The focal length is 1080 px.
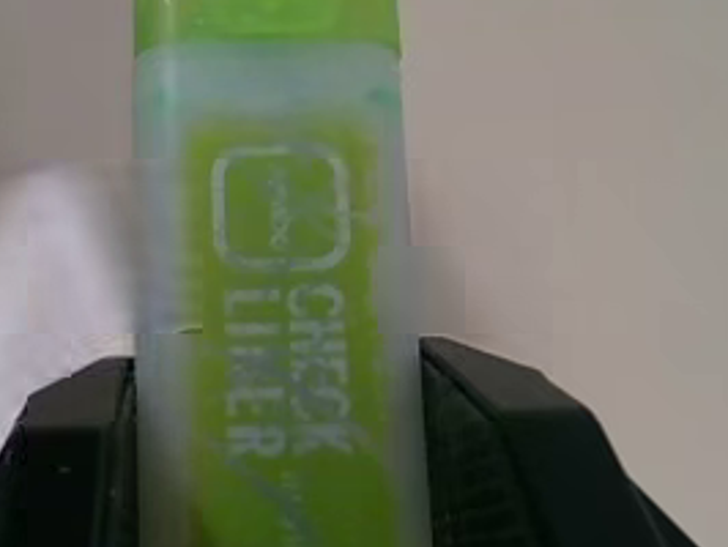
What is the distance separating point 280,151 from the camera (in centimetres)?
9.0

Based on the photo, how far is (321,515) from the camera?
8.3 cm

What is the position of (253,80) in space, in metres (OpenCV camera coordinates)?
(-0.009, -0.016, 0.091)

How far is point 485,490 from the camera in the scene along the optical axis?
7.6 centimetres

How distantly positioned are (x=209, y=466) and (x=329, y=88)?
3.3 centimetres

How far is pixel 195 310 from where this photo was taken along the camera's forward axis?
0.281 ft

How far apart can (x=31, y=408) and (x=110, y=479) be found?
0.050 feet

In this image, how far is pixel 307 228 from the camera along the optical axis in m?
0.09

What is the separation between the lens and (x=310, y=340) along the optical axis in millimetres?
86

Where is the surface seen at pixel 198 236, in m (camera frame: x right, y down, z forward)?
(-0.014, -0.003, 0.087)

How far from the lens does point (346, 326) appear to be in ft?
0.29

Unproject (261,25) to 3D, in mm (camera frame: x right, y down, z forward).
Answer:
(-9, -21, 92)

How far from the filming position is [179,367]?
0.278ft

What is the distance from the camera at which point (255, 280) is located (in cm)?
8.6

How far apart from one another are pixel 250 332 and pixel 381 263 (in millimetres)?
13

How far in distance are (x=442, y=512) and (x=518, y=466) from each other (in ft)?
0.05
